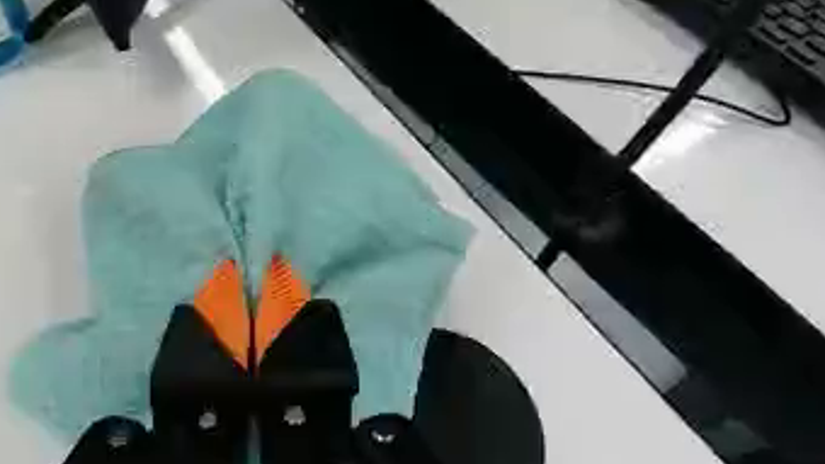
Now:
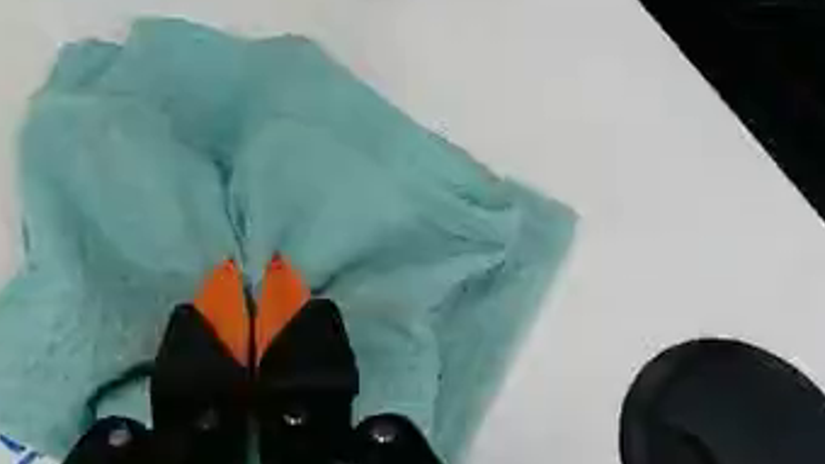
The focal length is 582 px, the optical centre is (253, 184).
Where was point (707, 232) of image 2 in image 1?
hidden
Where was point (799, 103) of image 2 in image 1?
[496, 146]
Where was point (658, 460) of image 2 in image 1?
hidden
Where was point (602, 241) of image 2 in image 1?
hidden
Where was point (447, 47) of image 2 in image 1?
hidden
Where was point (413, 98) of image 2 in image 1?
hidden
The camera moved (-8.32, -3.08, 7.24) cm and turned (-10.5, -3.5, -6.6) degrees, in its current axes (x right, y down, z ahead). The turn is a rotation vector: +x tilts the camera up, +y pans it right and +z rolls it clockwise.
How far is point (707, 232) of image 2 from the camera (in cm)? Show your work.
Same point in image 1: hidden, so can't triangulate
Depth by eye ≈ 23.7 cm
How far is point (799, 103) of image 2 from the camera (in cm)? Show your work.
Same point in image 1: (496, 146)
Lens distortion: too large to triangulate
Depth by eye ≈ 27.7 cm
